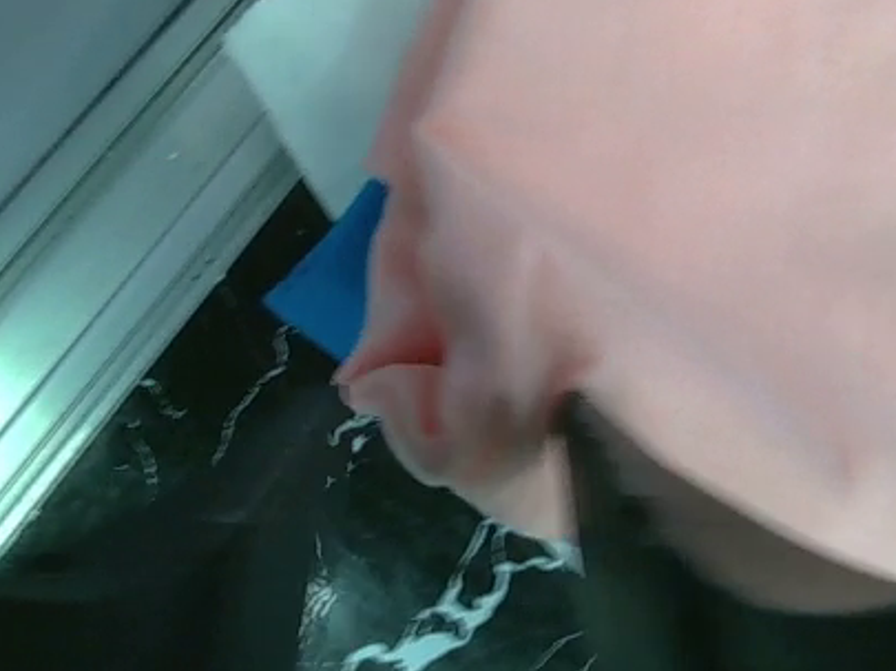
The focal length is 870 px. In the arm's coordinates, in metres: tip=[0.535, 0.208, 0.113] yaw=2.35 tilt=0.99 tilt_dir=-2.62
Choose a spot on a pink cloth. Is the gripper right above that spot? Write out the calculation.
Pink cloth: at (773, 138)
Going straight down, the gripper lands at: (447, 419)
Gap right in the image ~ 0.070 m
Gap up in the image ~ 0.056 m
Image right, in the arm's axes = (cos(yaw), sin(yaw)) = (cos(2.35), sin(2.35)) = (-0.703, 0.711)
Image up, in the arm's axes = (-sin(yaw), cos(yaw)) = (-0.711, -0.703)
Move = gap right * image right + gap up * image up = 0.070 * (-0.703, 0.711) + 0.056 * (-0.711, -0.703) = (-0.089, 0.010) m
New position = tip + move = (0.535, 0.208) + (-0.089, 0.010) = (0.446, 0.218) m
Distance to move = sqrt((-0.089)**2 + 0.010**2) = 0.090 m
Lined up (within 0.02 m)? 0.090 >= 0.02, so no
